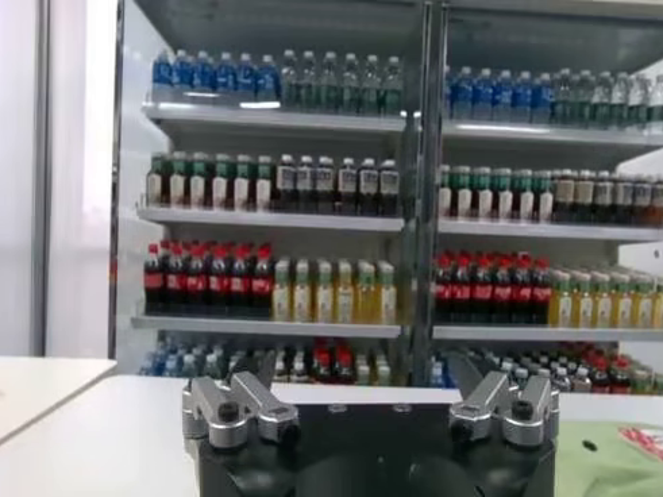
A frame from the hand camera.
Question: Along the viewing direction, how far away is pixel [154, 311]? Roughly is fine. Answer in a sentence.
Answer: Pixel [154, 311] sits about 1.5 m away.

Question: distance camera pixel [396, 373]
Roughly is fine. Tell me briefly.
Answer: Roughly 1.5 m from the viewpoint.

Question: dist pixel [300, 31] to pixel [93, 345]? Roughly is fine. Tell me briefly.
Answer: approx 1.7 m

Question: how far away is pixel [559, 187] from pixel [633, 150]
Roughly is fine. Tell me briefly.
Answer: Approximately 0.4 m.

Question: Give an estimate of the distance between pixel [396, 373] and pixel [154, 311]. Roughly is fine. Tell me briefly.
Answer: roughly 0.8 m

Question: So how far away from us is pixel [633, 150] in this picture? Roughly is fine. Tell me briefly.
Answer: Roughly 1.7 m from the viewpoint.

